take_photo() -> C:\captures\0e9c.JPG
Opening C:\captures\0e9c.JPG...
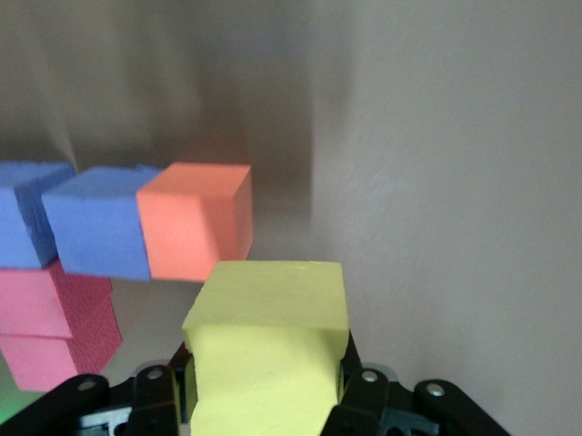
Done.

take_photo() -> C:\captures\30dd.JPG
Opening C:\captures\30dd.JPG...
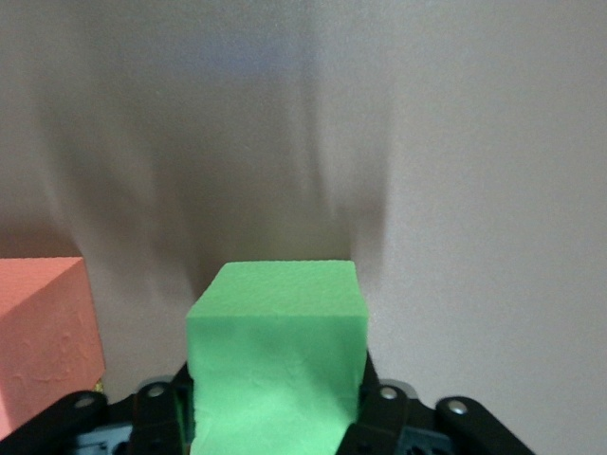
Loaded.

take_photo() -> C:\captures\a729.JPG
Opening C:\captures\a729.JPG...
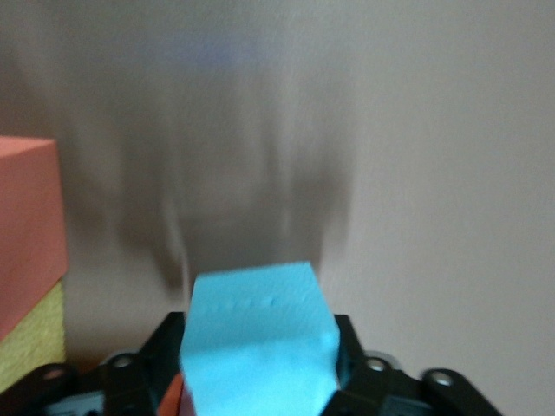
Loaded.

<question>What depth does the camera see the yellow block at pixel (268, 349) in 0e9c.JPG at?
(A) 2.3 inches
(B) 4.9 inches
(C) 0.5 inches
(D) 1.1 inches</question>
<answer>(B) 4.9 inches</answer>
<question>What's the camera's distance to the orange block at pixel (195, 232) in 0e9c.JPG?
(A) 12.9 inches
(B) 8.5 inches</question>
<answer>(B) 8.5 inches</answer>
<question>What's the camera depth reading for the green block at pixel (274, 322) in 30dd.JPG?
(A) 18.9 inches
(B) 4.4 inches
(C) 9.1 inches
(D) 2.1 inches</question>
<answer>(B) 4.4 inches</answer>
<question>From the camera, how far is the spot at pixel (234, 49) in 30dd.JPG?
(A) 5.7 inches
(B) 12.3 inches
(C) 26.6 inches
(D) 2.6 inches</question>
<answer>(A) 5.7 inches</answer>
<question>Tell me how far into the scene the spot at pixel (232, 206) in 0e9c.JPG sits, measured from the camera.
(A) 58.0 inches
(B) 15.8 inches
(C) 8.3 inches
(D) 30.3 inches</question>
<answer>(C) 8.3 inches</answer>
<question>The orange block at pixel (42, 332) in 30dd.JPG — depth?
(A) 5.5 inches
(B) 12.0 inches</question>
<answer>(A) 5.5 inches</answer>
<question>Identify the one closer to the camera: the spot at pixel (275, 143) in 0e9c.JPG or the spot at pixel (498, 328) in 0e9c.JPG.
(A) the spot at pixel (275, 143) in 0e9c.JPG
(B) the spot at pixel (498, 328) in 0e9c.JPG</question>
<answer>(A) the spot at pixel (275, 143) in 0e9c.JPG</answer>
